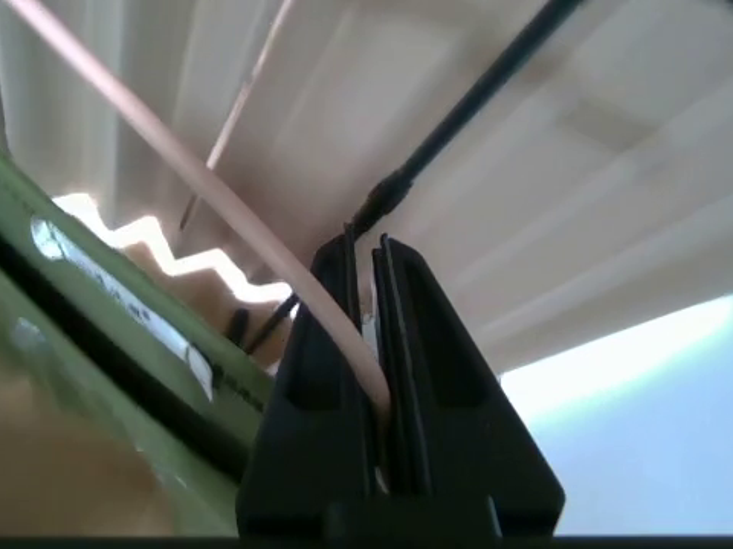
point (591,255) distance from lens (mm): 935
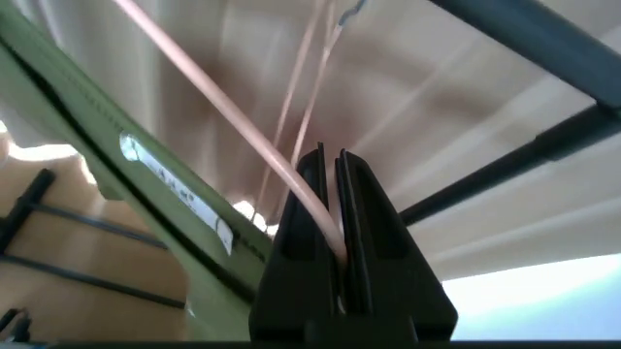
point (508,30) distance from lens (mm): 121
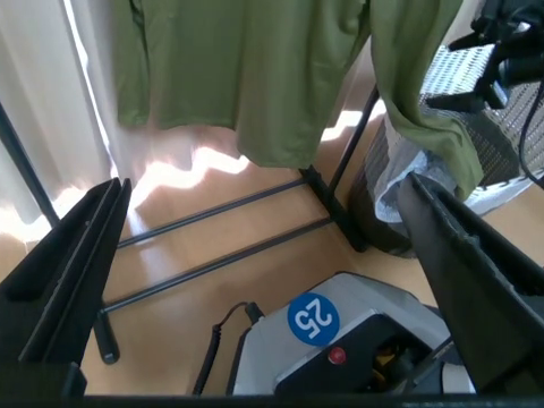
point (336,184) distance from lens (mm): 1186
